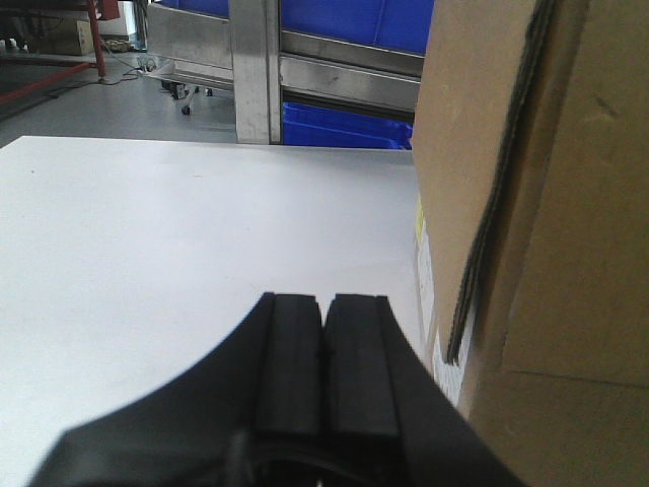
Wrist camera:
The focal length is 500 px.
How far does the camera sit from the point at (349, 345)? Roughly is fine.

I'd estimate 9 centimetres.

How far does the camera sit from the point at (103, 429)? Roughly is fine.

I'd estimate 6 centimetres.

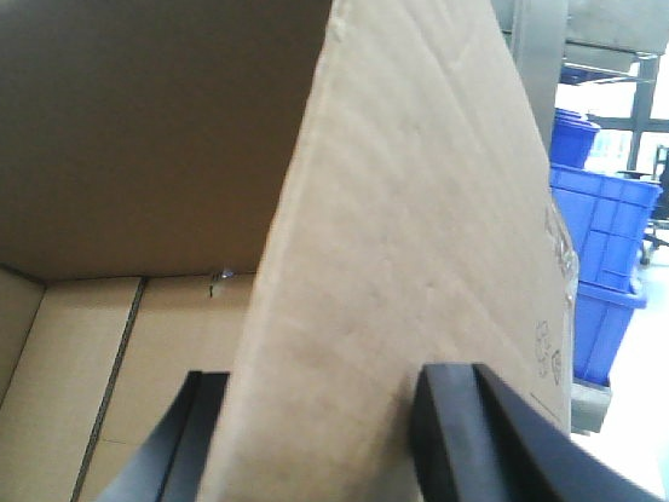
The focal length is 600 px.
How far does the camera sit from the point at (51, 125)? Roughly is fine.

I'd estimate 26 centimetres.

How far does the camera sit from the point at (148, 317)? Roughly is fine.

I'd estimate 41 centimetres.

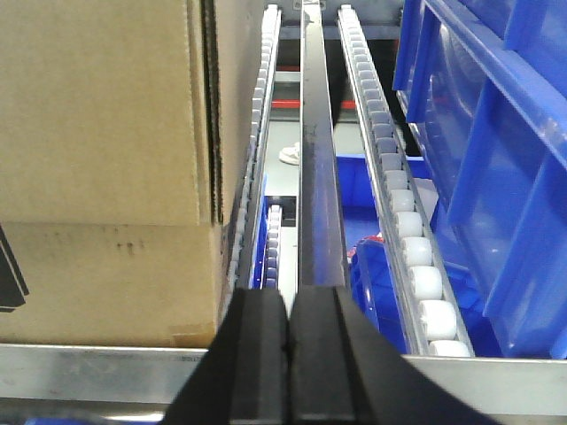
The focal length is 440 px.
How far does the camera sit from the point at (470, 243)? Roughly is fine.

I'd estimate 38 centimetres.

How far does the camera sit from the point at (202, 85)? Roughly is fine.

I'd estimate 19 centimetres.

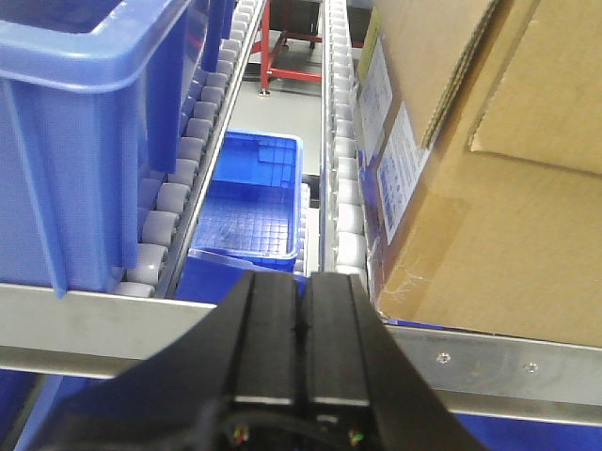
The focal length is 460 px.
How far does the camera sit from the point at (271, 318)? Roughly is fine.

I'd estimate 10 centimetres.

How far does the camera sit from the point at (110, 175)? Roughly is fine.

I'd estimate 24 centimetres.

